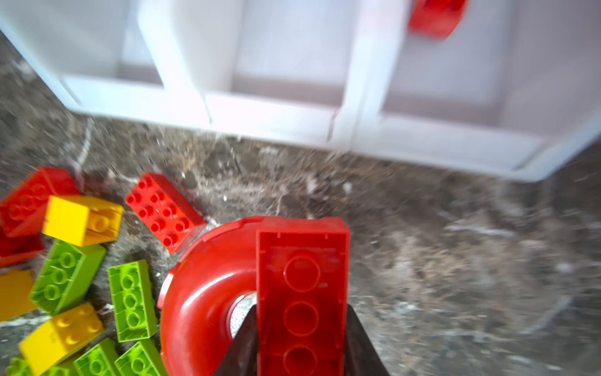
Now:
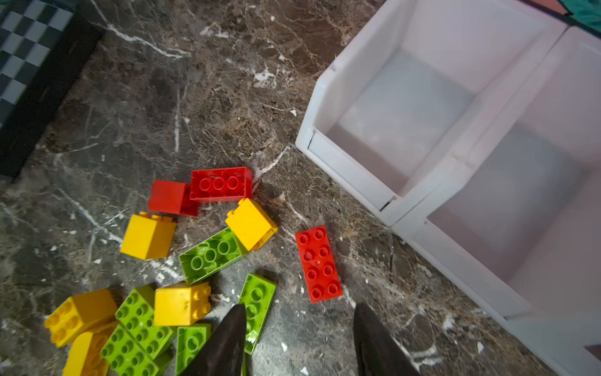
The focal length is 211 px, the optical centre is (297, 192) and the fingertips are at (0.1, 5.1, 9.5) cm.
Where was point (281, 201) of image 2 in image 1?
[112, 179]
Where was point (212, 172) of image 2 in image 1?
[15, 195]
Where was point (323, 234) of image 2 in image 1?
[148, 181]
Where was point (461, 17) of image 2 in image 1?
out of view
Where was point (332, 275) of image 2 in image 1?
[174, 213]
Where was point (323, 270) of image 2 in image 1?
[164, 215]
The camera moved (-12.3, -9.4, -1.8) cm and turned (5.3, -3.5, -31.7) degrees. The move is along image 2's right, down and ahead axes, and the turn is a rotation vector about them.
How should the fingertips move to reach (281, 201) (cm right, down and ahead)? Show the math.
Same point in image 1: (112, 179)
Lens distortion: small
Without the rotation = (112, 179) rotated by (-5.3, 3.5, 31.7) degrees = (163, 112)
Disparity in x = 163 - 281 = -118 px
Pixels from centre = 163 - 297 = -134 px
Depth = (focal length * move right - pixels from centre * move ahead) / disparity = (211 * (-12.3) - (-134) * (-1.8)) / (-118) = (-2595.3 - 241.2) / (-118) = -2836.5 / (-118) = 24.0 cm
Right of the camera = (x - centre x) * depth / focal length = (281 - 297) * 24.0 / 211 = -1.8 cm
Down from the camera = (y - centre y) * depth / focal length = (201 - 192) * 24.0 / 211 = 1.0 cm
Offset = (right, down, depth) - fingertips = (-1.8, 1.0, 24.0) - (0.1, 5.1, 9.5) = (-1.9, -4.1, 14.5) cm
Between the fingers? no
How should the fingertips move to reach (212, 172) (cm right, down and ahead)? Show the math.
Same point in image 1: (15, 195)
Lens distortion: small
Without the rotation = (15, 195) rotated by (-5.3, 3.5, 31.7) degrees = (85, 81)
Disparity in x = 85 - 212 = -127 px
Pixels from centre = 85 - 297 = -212 px
Depth = (focal length * move right - pixels from centre * move ahead) / disparity = (211 * (-12.3) - (-212) * (-1.8)) / (-127) = (-2595.3 - 381.6) / (-127) = -2976.9 / (-127) = 23.4 cm
Right of the camera = (x - centre x) * depth / focal length = (212 - 297) * 23.4 / 211 = -9.4 cm
Down from the camera = (y - centre y) * depth / focal length = (172 - 192) * 23.4 / 211 = -2.2 cm
Offset = (right, down, depth) - fingertips = (-9.4, -2.2, 23.4) - (0.1, 5.1, 9.5) = (-9.5, -7.3, 13.9) cm
Between the fingers? no
